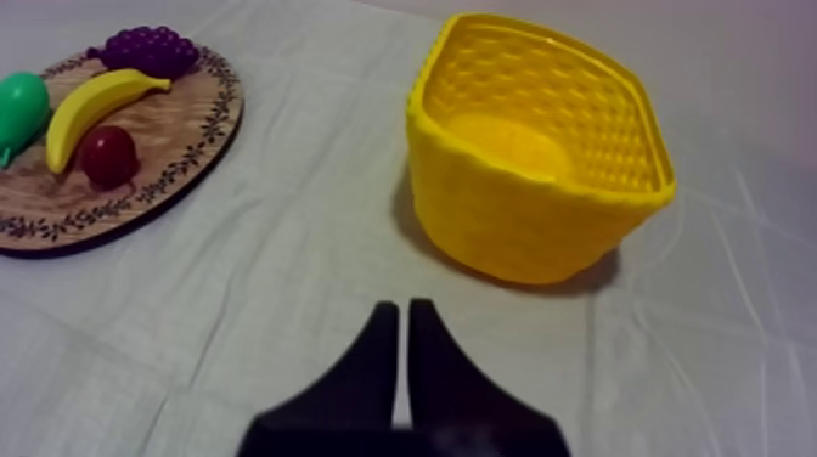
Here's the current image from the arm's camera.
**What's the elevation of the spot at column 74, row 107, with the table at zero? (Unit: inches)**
About 1.3 in.

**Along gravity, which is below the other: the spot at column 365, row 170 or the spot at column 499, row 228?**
The spot at column 365, row 170.

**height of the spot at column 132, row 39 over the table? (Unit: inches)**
About 2.0 in.

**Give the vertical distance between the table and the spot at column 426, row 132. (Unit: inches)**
About 4.1 in.

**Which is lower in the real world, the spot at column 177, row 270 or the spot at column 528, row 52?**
The spot at column 177, row 270.

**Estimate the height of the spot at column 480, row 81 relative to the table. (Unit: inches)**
About 1.7 in.

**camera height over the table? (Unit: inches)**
About 10.2 in.

